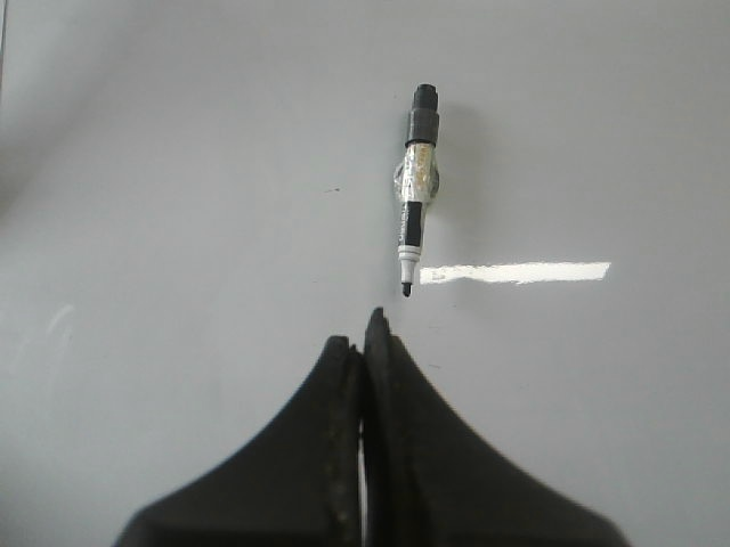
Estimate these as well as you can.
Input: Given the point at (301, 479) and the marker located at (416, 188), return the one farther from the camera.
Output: marker located at (416, 188)
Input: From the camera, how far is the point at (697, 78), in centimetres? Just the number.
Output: 37.6
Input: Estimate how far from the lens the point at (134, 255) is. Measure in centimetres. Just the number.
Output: 36.8
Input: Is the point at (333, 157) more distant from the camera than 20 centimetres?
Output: Yes
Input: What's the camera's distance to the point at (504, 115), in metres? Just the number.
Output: 0.375
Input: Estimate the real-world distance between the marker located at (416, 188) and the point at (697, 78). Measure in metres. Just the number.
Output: 0.207
